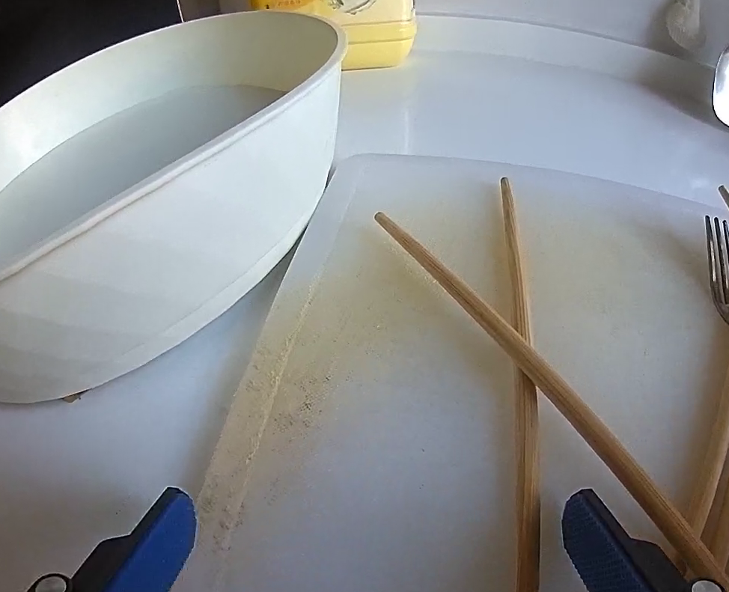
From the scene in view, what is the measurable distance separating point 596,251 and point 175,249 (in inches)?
6.32

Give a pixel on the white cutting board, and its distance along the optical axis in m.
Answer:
(379,328), 0.156 m

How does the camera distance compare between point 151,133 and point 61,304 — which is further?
point 151,133

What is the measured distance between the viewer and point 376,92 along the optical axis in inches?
12.89

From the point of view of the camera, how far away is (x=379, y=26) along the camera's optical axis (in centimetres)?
33.7

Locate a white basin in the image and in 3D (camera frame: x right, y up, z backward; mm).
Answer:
(94,284), at (-78, 6, -116)

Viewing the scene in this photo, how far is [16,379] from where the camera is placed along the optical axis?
12.8 centimetres

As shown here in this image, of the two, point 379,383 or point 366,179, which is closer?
point 379,383

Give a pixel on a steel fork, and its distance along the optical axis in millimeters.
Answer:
(721, 261), 158 millimeters

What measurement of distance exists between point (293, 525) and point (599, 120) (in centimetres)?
33.1

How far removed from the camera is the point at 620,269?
168 mm

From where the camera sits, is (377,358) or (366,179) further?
(366,179)

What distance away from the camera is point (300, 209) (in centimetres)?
18.2

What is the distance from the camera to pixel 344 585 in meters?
0.100

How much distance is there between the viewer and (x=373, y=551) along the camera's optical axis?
0.106 metres

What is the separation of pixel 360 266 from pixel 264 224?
1.60 inches

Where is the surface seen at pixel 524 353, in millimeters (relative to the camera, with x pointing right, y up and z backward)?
(49, -17, -134)

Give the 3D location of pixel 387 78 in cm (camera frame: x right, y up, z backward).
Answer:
(1.7, 17.9, -34.8)

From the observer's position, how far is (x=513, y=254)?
0.173 meters

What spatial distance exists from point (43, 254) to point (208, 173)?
0.168ft
